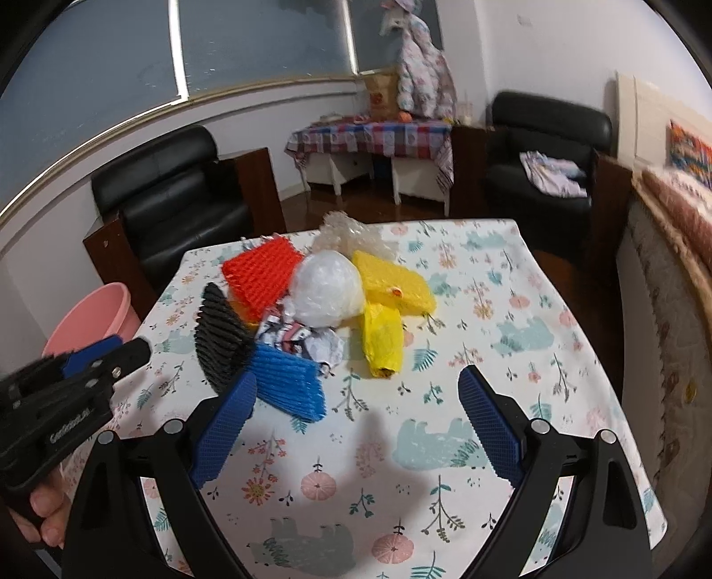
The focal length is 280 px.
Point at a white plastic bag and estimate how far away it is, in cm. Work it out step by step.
Pixel: (325, 288)
Endpoints: (324, 250), (328, 326)
Span in the image = √((328 - 324)² + (326 - 250)²) = 76 px
Real span ≈ 5.9 cm
Distance from the camera = focal length × real span / span in the image = 280 × 5.9 / 76 = 21.7 cm
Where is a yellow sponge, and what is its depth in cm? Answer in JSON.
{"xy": [389, 284], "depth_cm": 22.6}
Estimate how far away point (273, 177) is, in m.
1.152
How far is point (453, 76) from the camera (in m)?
1.311
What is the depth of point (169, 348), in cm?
25.0
